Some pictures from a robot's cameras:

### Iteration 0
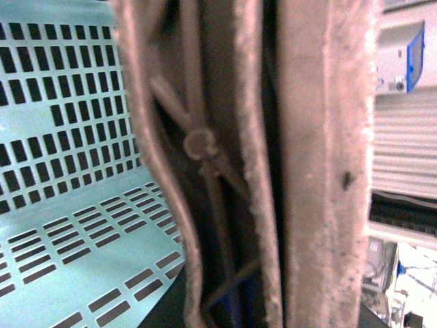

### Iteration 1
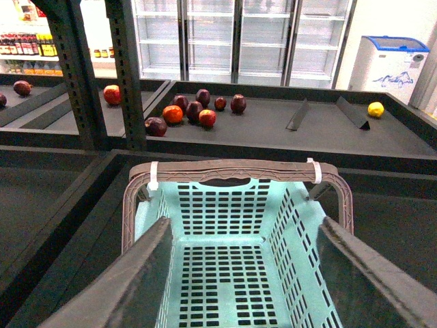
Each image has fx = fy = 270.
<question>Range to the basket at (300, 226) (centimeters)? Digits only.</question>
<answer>45.7</answer>
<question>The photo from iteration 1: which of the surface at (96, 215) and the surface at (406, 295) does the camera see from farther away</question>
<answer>surface at (96, 215)</answer>
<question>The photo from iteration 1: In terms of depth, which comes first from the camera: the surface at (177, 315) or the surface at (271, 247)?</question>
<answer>surface at (177, 315)</answer>
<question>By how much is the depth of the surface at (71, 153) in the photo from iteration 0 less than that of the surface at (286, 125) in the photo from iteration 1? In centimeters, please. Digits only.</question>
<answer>104.5</answer>
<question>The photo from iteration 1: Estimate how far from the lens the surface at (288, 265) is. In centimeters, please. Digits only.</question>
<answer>49.5</answer>
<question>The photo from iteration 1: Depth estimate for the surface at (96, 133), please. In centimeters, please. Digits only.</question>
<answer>85.8</answer>
